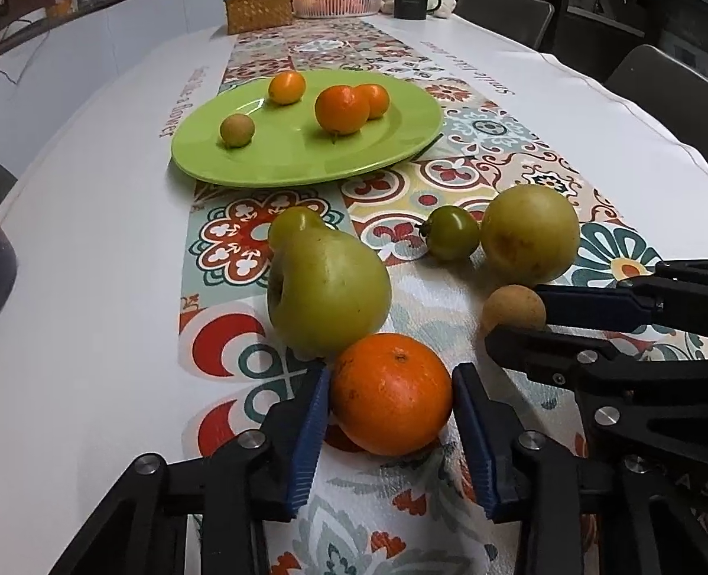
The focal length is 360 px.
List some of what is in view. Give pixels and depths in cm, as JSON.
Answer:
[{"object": "orange", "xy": [390, 393], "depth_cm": 10.3}, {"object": "green plate", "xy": [278, 174], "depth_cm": 20.8}, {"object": "green apple", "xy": [325, 292], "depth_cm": 11.8}]

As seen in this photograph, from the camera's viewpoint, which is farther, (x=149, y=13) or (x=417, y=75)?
(x=149, y=13)

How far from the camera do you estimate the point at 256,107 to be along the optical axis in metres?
0.30

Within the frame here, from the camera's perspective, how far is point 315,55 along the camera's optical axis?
45.3cm

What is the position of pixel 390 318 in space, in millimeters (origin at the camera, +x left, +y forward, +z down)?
(-16, 160, 14)

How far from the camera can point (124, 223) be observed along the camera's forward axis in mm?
216

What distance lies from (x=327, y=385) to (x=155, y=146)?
11.84 inches

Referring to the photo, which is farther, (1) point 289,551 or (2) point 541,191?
(2) point 541,191

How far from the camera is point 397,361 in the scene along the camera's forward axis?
0.11 meters

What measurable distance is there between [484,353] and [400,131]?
176mm

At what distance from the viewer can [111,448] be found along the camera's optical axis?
0.12 meters

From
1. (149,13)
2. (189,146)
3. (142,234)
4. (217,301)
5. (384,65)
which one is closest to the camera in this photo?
(217,301)

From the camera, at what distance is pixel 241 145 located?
25.3 centimetres

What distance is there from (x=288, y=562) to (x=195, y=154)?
0.25 m

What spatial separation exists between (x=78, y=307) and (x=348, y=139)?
0.22 m

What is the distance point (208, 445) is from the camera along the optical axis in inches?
4.90

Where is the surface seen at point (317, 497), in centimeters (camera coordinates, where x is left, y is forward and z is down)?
(1.4, 11.2, 7.4)

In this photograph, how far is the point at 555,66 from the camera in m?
0.48
